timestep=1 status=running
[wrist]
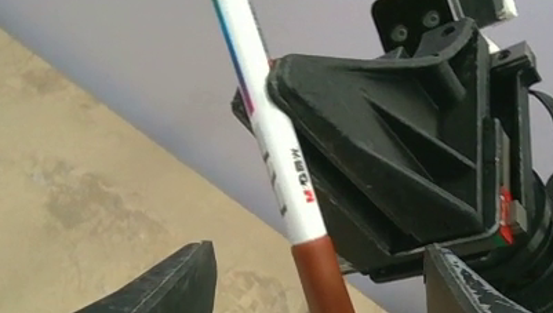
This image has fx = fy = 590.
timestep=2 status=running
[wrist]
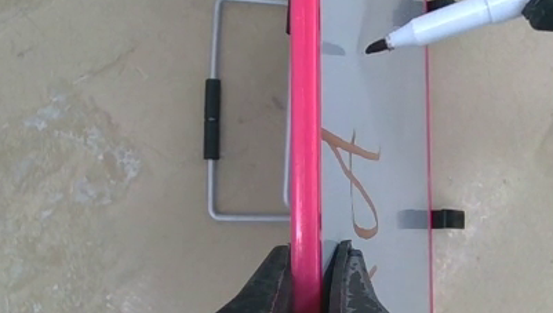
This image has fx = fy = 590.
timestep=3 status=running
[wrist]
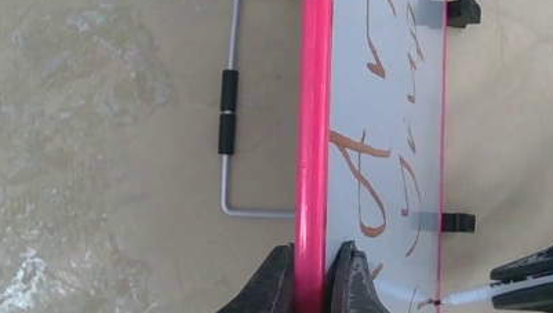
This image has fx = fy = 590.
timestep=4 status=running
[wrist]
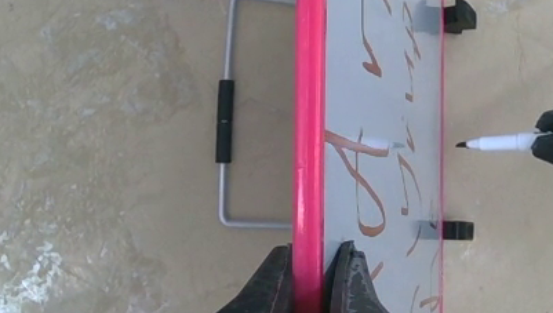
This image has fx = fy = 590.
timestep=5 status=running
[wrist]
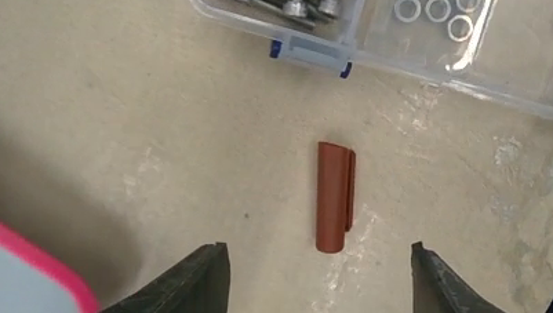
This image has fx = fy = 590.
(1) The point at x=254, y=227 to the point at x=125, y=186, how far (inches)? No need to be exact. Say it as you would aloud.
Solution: Two inches.
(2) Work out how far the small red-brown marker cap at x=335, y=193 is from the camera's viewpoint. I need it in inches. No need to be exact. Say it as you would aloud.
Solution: Nine inches.
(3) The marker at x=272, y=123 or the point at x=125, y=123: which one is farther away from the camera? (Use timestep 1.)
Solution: The point at x=125, y=123.
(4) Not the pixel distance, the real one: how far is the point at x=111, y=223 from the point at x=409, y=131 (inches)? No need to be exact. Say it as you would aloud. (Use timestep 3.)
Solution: Eight inches.
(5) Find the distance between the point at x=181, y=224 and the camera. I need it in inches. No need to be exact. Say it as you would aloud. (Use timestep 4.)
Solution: Fifteen inches.
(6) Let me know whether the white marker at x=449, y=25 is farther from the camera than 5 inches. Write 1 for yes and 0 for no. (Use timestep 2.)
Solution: 1
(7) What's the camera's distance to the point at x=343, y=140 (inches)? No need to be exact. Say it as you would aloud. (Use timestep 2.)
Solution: Six inches.
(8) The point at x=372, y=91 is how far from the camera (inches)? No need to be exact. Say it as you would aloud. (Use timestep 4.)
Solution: Seven inches.
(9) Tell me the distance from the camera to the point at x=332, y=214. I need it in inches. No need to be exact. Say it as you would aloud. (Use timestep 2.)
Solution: Five inches.
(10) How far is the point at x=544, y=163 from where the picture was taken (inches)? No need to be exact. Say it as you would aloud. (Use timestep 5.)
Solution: Nine inches.
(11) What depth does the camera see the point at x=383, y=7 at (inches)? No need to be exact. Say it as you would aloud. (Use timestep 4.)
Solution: Eight inches.
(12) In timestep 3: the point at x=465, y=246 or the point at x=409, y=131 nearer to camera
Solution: The point at x=409, y=131.
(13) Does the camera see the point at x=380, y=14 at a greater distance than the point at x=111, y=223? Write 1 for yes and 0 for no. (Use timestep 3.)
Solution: 0
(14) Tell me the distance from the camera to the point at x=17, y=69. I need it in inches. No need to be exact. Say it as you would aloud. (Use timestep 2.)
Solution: Sixteen inches.
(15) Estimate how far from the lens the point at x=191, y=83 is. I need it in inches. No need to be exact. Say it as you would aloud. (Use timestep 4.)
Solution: Fifteen inches.
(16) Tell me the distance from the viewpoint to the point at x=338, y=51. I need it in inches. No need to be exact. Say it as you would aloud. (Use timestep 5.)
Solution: Seven inches.
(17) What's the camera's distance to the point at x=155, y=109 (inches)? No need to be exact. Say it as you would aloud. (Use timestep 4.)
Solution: Fifteen inches.
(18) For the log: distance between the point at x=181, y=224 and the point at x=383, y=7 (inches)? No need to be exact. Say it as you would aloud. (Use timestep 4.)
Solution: Nine inches.
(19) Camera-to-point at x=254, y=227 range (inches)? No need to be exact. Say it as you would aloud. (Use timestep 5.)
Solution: Nine inches.
